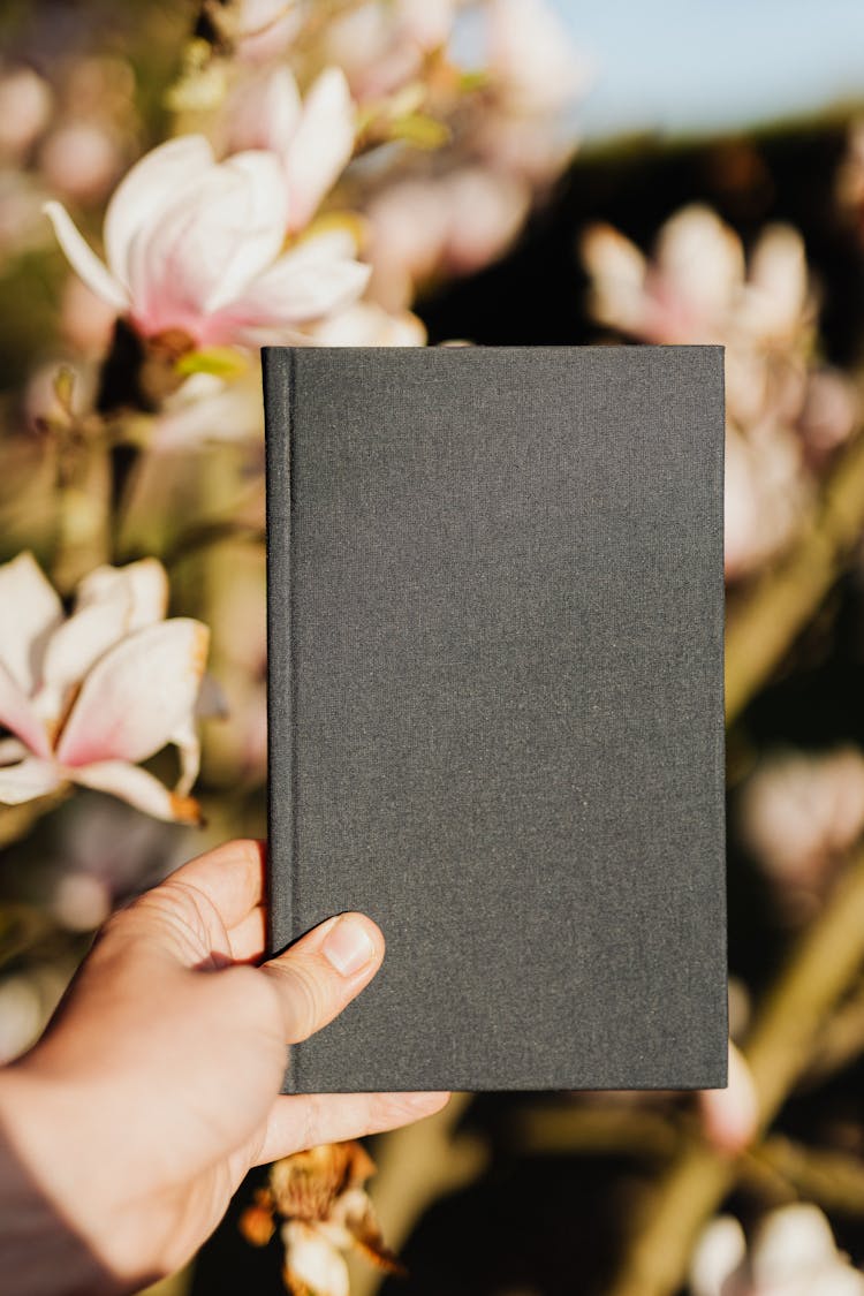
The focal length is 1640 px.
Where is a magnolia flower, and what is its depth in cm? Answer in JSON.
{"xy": [211, 249], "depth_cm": 50.7}
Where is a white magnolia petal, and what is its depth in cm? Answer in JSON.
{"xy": [209, 244], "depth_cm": 50.6}
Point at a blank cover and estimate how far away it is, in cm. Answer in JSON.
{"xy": [502, 709], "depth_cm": 48.0}
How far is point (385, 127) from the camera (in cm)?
57.8
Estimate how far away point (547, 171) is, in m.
0.599
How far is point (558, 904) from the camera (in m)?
0.483
